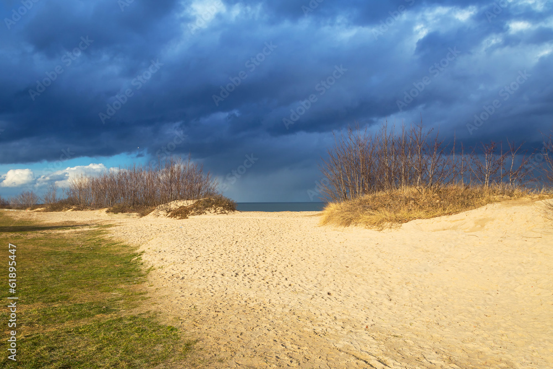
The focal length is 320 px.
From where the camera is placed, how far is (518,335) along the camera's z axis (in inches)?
176

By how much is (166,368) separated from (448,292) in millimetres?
5409

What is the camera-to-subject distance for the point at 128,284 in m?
6.64

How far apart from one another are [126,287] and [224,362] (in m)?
3.74

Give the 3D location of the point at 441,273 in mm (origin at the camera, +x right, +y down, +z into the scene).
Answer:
(3726, 1997, 7270)

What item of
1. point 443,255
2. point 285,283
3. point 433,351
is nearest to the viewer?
point 433,351

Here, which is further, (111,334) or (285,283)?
(285,283)

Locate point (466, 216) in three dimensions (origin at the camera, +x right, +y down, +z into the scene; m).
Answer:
(5.76, 0.97, 9.77)

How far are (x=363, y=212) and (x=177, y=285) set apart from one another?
7.59 m

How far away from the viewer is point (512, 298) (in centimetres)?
592

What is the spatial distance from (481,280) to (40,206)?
52538 mm

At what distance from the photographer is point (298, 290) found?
6246mm

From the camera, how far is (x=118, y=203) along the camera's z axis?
3456cm

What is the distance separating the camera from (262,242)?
415 inches

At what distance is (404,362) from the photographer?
3594mm

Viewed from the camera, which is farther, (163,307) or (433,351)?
(163,307)

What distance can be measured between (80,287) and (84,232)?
10714 mm

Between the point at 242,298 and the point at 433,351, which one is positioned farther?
the point at 242,298

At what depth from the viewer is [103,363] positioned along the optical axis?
3307 mm

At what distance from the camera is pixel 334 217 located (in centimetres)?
1273

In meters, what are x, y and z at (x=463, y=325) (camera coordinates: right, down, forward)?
(2.81, 2.11, 4.83)

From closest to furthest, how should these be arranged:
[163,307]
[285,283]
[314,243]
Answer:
[163,307] → [285,283] → [314,243]

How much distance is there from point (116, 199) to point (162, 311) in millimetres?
35169
